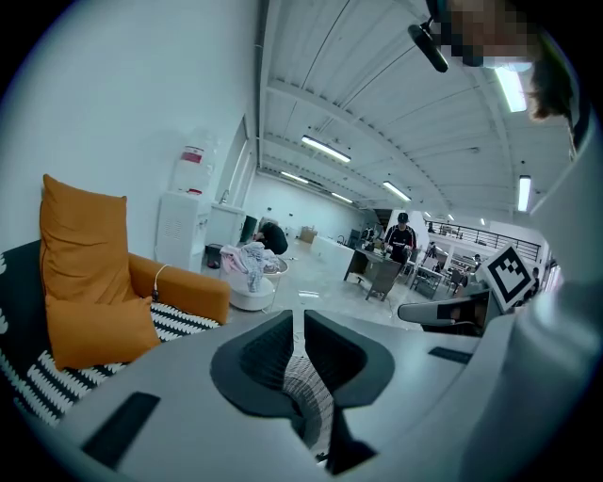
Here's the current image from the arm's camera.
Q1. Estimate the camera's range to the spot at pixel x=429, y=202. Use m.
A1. 3.53 m

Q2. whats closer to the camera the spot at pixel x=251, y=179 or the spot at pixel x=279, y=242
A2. the spot at pixel x=279, y=242

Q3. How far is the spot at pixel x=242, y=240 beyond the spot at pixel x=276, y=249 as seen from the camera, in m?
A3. 0.55 m

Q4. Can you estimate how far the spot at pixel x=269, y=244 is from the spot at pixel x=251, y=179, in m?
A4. 3.17 m

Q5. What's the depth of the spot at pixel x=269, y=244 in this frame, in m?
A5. 2.34 m

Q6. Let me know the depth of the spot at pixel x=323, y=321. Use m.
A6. 0.08 m

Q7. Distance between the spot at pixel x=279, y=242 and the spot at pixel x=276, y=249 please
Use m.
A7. 0.14 m

